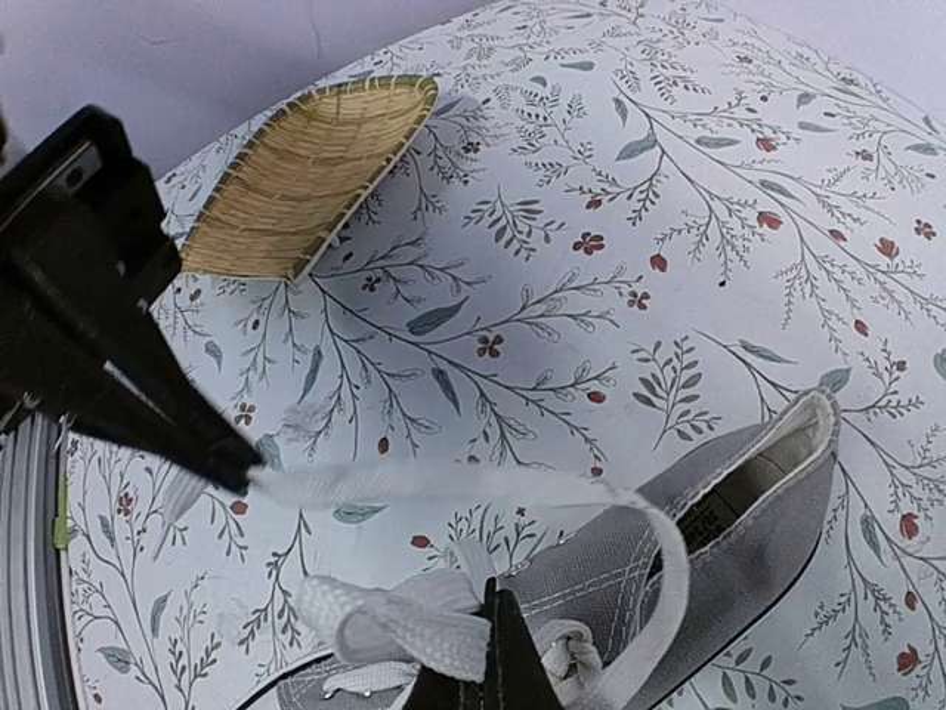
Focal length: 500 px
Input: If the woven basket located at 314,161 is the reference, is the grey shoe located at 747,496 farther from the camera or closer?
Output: closer
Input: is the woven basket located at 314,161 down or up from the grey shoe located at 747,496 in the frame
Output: up
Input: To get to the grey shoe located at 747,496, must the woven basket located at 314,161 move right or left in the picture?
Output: right
